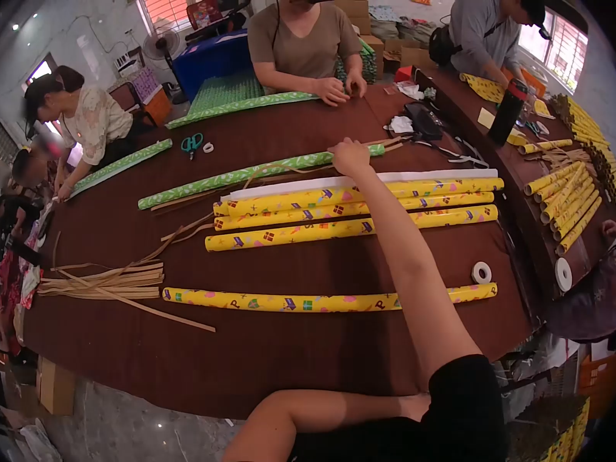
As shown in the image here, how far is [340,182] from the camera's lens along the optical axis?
485 millimetres

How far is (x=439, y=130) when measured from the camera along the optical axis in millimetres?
630

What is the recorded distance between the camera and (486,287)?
1.223ft

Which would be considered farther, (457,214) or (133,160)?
(133,160)

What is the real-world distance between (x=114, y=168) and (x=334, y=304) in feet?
3.045

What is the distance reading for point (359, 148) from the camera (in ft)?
1.587

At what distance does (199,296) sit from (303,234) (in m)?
0.241

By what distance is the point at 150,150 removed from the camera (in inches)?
27.03

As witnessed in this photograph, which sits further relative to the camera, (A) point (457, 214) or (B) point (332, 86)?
(B) point (332, 86)

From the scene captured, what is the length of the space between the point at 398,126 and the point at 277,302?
607mm

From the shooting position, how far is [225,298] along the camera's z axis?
1.338 feet

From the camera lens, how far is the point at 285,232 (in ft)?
1.530

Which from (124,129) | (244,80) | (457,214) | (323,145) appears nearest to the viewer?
(457,214)

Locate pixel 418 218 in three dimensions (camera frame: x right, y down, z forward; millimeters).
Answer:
(235, -25, 464)

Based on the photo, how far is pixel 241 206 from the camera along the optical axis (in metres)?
0.478

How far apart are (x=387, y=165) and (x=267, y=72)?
2.039ft

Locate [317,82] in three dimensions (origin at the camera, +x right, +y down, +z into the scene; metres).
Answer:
(0.040, -0.504, 0.690)

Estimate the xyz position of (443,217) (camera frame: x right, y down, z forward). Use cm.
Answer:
(30.0, -3.0, 46.0)

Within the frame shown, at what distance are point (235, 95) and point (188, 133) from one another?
100.7 cm

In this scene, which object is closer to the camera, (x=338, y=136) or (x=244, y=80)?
(x=338, y=136)

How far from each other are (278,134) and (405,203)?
41.8 centimetres

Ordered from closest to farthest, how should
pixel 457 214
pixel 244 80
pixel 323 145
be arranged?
1. pixel 457 214
2. pixel 323 145
3. pixel 244 80

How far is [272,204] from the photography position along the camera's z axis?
47.8 centimetres
